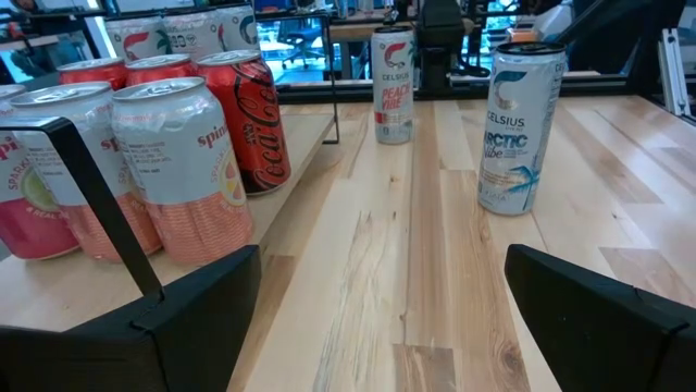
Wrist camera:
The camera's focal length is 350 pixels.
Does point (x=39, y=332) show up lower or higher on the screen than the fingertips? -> In the image, point (x=39, y=332) appears lower than the fingertips.
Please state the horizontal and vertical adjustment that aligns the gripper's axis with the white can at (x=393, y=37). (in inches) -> The gripper should go 1.7 in right and 3.9 in up.
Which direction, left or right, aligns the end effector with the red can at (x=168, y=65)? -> For the red can at (x=168, y=65), it's left.
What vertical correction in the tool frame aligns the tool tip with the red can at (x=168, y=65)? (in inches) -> Target offset 2.4 in up.
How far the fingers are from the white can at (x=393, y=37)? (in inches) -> The white can at (x=393, y=37) is 16.9 in away.
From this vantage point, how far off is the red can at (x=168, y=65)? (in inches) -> Looks like 11.3 in.
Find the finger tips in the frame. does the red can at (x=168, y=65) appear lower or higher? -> In the frame, the red can at (x=168, y=65) appears higher than the finger tips.
